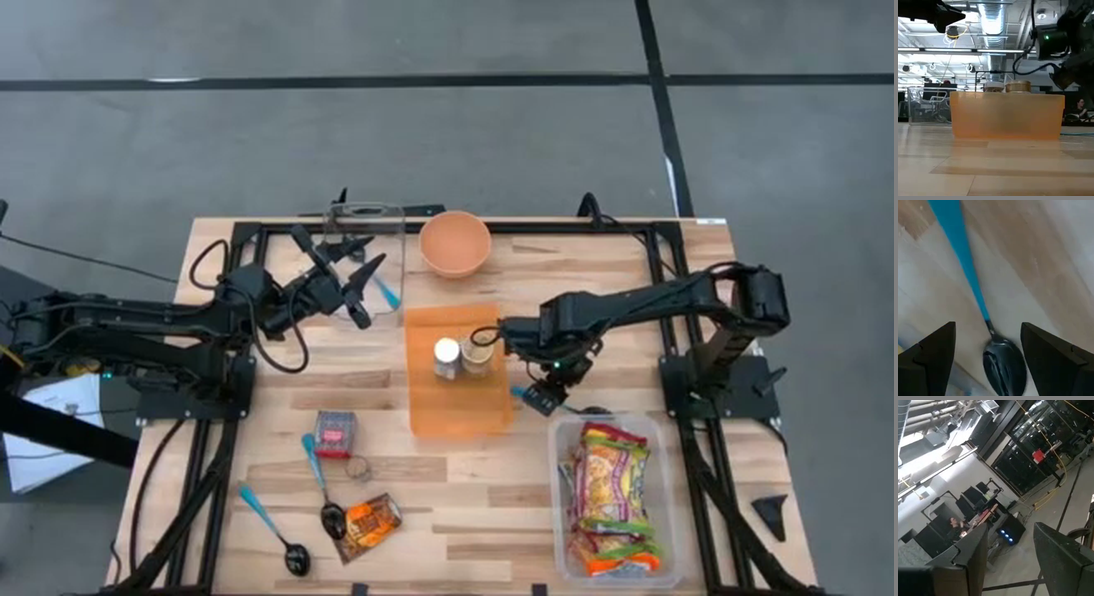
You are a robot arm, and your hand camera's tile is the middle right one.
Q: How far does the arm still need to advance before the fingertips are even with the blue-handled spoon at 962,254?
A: About 0.036 meters, forward only.
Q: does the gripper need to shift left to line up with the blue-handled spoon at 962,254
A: yes
